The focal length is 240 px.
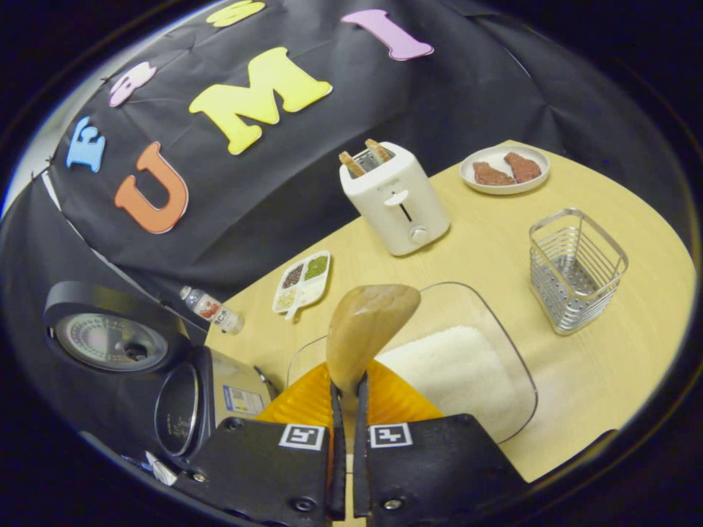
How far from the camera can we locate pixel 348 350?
9.3cm

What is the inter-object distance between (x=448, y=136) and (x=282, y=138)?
50.2 cm

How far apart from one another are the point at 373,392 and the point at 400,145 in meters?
0.697

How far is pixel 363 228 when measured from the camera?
0.547 meters

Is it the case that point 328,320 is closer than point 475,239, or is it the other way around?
point 475,239

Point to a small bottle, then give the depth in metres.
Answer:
[213,308], 0.469 metres

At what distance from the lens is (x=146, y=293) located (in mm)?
670

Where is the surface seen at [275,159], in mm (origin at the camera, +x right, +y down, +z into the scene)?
(-210, -334, 576)

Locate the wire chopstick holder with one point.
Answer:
(575, 268)

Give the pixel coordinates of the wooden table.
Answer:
(614, 366)

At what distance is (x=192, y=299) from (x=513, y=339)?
59.1 cm

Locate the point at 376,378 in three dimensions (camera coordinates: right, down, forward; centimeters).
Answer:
(1.4, 6.8, 10.9)

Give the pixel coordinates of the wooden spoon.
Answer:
(367,329)

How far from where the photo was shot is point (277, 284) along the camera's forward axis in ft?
1.938

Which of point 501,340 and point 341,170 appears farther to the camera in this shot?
point 341,170

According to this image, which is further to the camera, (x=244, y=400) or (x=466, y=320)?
(x=466, y=320)

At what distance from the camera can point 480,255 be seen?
31.3 cm

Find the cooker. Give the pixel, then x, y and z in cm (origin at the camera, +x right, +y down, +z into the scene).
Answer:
(197, 399), at (-15.2, 15.2, 15.5)

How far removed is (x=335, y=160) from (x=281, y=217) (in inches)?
9.77

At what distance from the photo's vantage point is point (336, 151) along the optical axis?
0.588 meters

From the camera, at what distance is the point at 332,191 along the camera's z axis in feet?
2.149

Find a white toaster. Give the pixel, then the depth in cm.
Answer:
[397,197], 31.6 cm

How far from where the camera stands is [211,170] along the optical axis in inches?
21.69
